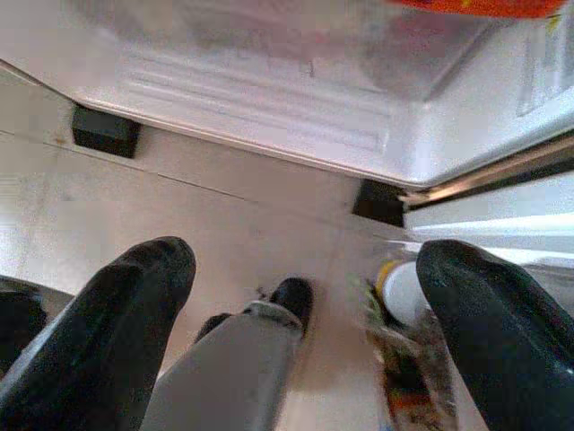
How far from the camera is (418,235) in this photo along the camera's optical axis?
533 mm

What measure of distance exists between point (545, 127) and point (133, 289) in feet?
0.837

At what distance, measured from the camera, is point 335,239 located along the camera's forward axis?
2.112ft

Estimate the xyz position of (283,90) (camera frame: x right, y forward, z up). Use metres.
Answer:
(-0.004, 0.543, 0.178)

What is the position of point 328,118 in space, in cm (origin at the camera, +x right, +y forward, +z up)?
(6.2, 53.9, 13.4)

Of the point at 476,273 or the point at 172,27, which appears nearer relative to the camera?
the point at 476,273

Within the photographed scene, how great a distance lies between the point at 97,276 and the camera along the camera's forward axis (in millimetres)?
72

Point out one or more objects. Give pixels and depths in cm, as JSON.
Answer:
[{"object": "floor", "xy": [206, 206], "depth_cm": 66.3}]

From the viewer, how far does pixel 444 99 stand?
0.462 m

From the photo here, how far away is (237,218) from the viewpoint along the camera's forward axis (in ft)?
2.160

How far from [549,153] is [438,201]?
0.722 ft

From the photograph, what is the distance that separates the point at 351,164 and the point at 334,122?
6.6 cm

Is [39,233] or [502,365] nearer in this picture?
[502,365]

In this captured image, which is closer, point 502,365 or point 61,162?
point 502,365

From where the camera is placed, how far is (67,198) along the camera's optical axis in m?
0.684

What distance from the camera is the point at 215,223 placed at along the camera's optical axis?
66.2 centimetres

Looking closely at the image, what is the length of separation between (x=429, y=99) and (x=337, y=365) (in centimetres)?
45.6

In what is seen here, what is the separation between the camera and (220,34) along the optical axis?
478mm
